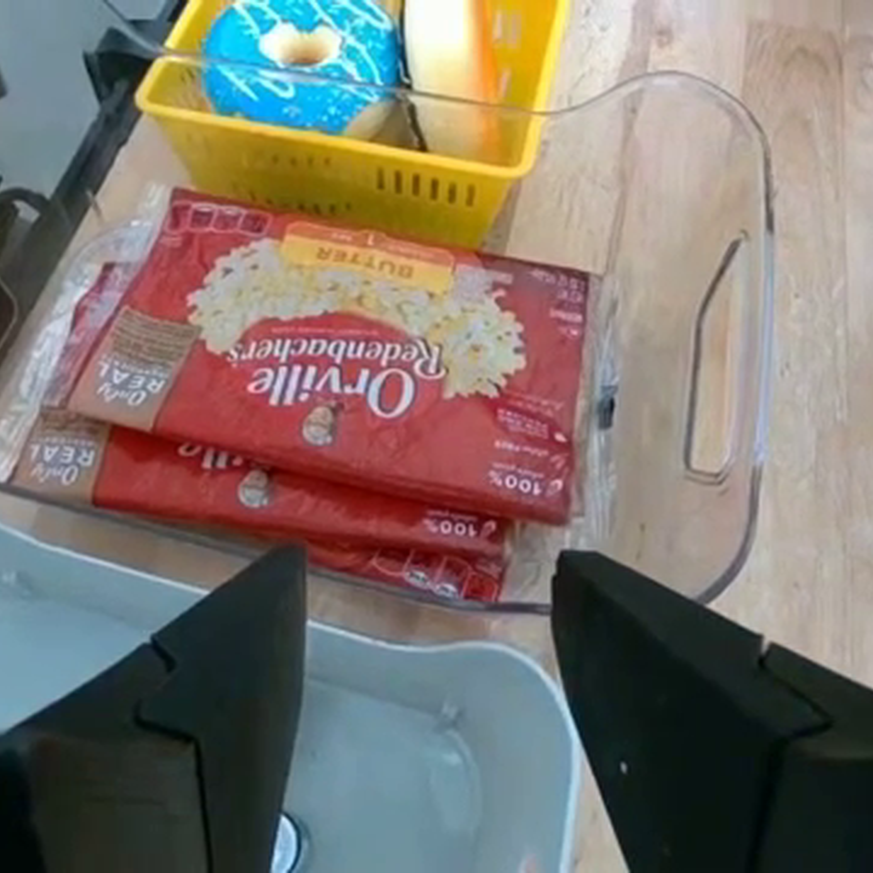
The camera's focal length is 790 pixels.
> Is the blue frosted donut at (294,56) closer to the image's left edge than to its right edge?
Yes.
> If the white bin at (32,651) were pushed directly toward the centre of the photo, which way would it move in the image, left or right?
Right.
